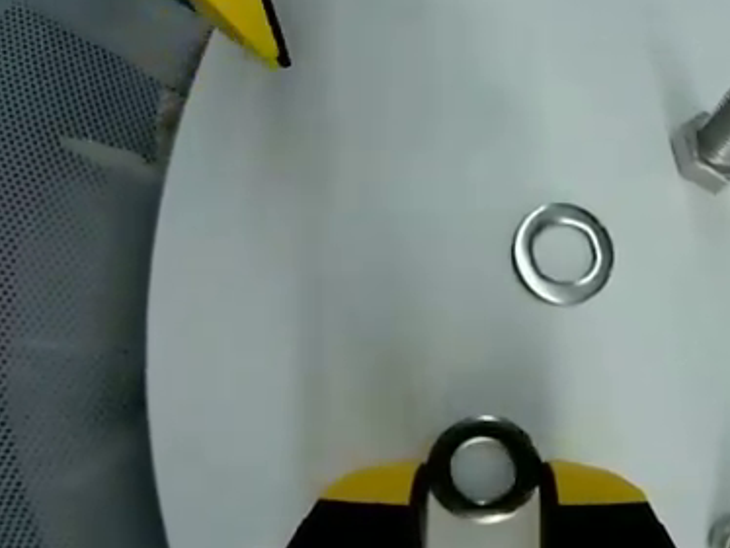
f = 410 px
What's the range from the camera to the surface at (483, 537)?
Roughly 11.3 centimeters
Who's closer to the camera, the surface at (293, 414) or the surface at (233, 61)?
The surface at (293, 414)
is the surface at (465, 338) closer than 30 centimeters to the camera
Yes
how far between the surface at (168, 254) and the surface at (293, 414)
Roughly 9.1 centimeters
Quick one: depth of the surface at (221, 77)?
Roughly 19.3 centimeters
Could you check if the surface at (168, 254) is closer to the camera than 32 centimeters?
Yes
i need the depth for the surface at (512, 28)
Roughly 15.6 centimeters
